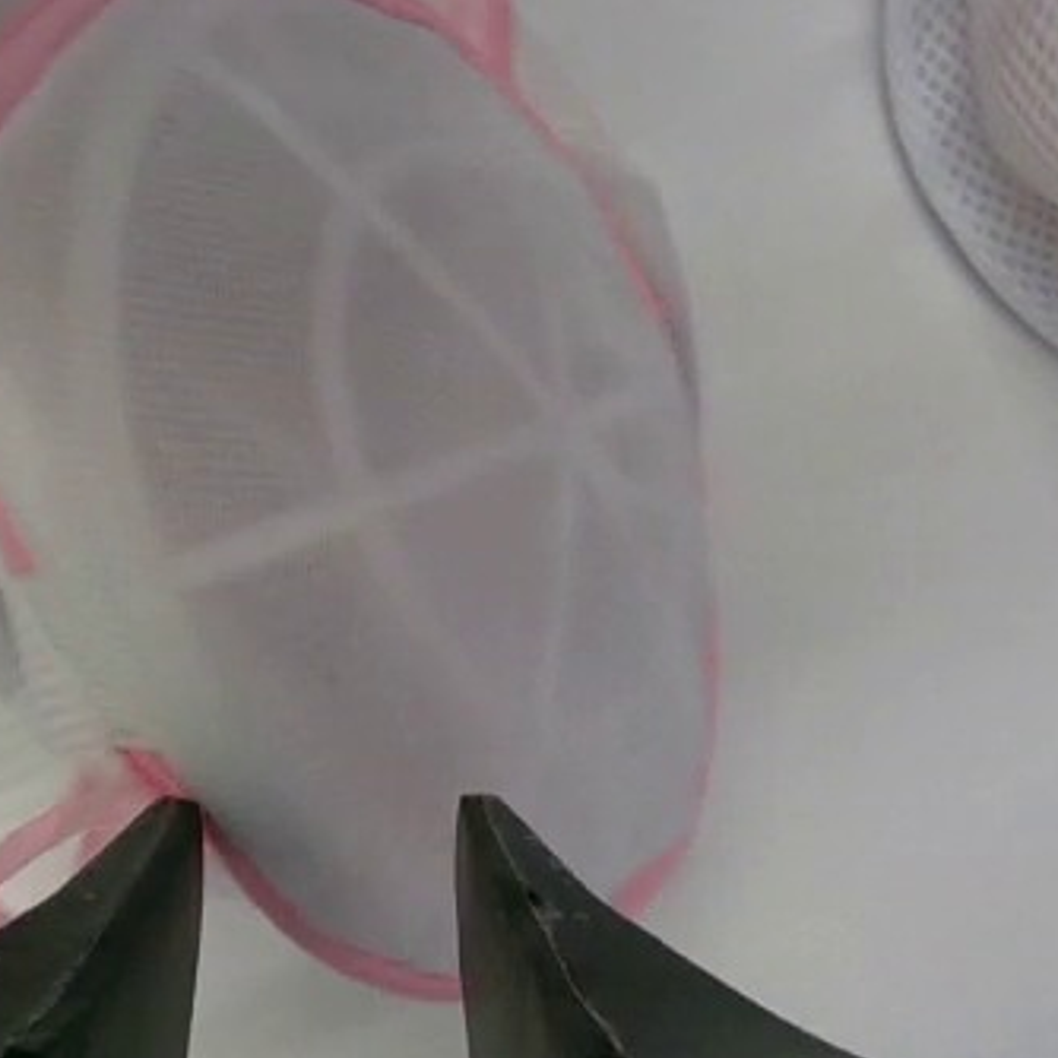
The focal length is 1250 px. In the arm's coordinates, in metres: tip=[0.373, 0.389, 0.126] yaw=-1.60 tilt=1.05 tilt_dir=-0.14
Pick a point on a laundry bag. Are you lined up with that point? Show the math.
Laundry bag: pixel (289, 321)
Where the gripper would land if lowered straight down: (309, 834)
Error right in the picture ≈ -0.006 m
Error up in the picture ≈ 0.065 m
Picture right, in the arm's axes = (cos(yaw), sin(yaw)) = (cos(-1.60), sin(-1.60)) = (-0.029, -1.000)
Picture up, in the arm's axes = (-sin(yaw), cos(yaw)) = (1.000, -0.029)
Move = error right * picture right + error up * picture up = -0.006 * (-0.029, -1.000) + 0.065 * (1.000, -0.029) = (0.065, 0.004) m
Target = tip + move = (0.373, 0.389) + (0.065, 0.004) = (0.438, 0.393) m
Length of the move = sqrt(0.065^2 + 0.004^2) = 0.065 m
Lined up (within 0.02 m)? 0.065 >= 0.02, so no
